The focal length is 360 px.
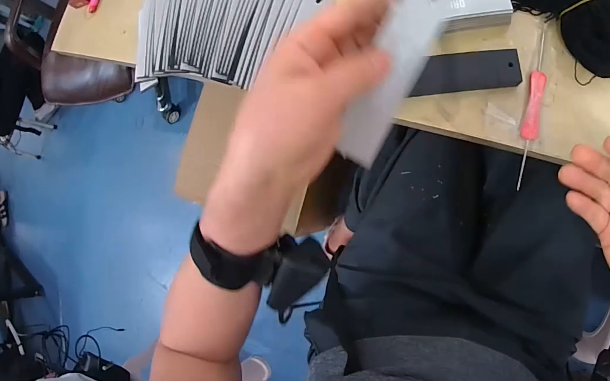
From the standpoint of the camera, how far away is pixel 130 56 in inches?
16.79

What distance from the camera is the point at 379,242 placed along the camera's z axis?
0.44 metres

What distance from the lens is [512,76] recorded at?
25.3 cm

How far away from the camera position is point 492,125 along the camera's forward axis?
0.28 meters

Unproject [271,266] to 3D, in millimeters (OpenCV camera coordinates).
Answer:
(-25, 53, 252)

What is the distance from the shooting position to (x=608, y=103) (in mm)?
235

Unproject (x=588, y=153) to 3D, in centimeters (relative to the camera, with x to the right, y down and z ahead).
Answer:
(20.5, -2.3, 20.3)

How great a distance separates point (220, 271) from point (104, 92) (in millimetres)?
918

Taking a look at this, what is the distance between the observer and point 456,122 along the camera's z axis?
285mm

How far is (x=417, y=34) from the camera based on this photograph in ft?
0.64

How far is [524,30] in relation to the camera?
266 mm

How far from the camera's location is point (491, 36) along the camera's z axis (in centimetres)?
27.7

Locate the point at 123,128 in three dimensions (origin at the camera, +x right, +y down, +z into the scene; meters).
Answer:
(-0.742, -0.217, 1.292)
